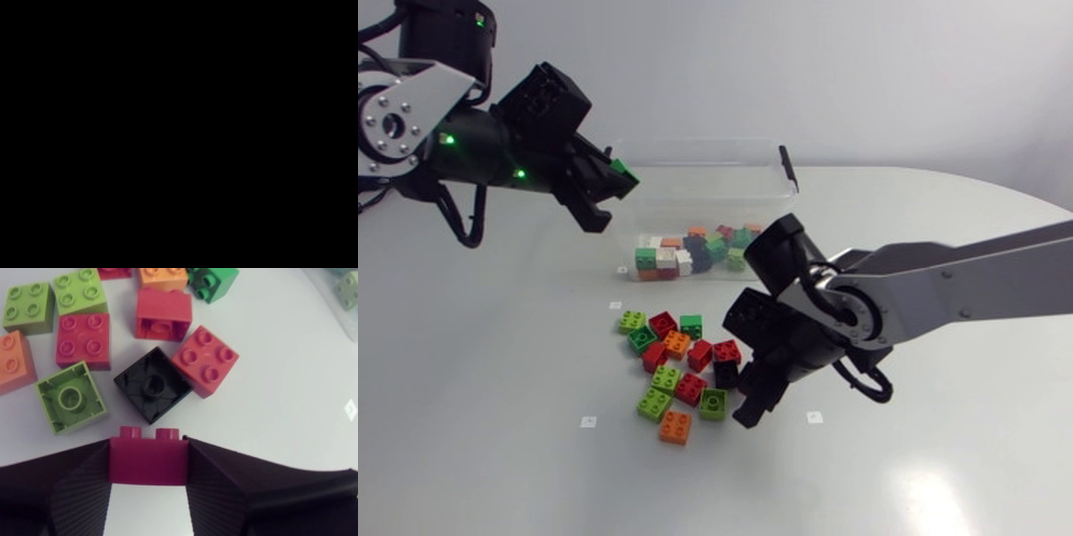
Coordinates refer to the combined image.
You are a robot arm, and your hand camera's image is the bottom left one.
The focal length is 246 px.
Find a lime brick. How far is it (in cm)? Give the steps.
Position in the image: (72, 397)
Edge pixels: (58, 373), (81, 425)
Span in the image = √((81 − 58)² + (425 − 373)²) = 57 px
Real span ≈ 3.2 cm
Distance = focal length × real span ÷ span in the image = 246 × 3.2 ÷ 57 = 13.8 cm
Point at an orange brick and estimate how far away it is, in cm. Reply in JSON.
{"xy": [8, 363], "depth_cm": 13.1}
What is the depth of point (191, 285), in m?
0.173
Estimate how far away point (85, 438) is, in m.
0.143
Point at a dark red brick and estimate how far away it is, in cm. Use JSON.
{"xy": [149, 454], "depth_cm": 9.3}
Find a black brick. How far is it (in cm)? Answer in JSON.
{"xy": [153, 384], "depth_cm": 13.7}
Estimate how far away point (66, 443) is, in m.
0.141
